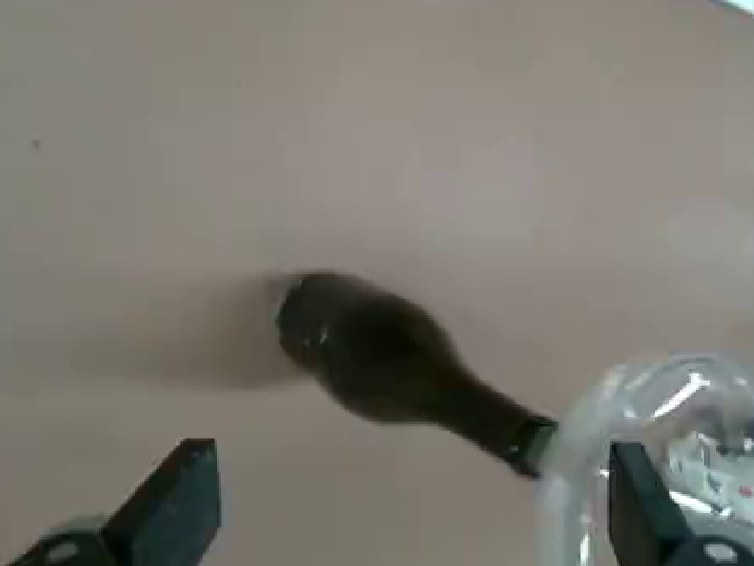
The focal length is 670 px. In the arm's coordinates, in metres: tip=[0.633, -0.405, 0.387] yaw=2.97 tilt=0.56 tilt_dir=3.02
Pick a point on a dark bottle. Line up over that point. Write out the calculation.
Dark bottle: pixel (375, 349)
Going straight down, the gripper lands at: (168, 261)
Offset right in the image ≈ 0.092 m
Offset up in the image ≈ -0.042 m
Image right, in the arm's axes = (cos(yaw), sin(yaw)) = (cos(2.97), sin(2.97)) = (-0.985, 0.171)
Image up, in the arm's axes = (-sin(yaw), cos(yaw)) = (-0.171, -0.985)
Move = offset right · image right + offset up · image up = 0.092 · (-0.985, 0.171) + (-0.042) · (-0.171, -0.985) = (-0.083, 0.057) m
New position = tip + move = (0.633, -0.405) + (-0.083, 0.057) = (0.550, -0.348) m
Length of the move = √((-0.083)² + 0.057²) = 0.101 m
Lined up before the move (within 0.02 m)? 0.101 ≥ 0.02, so no
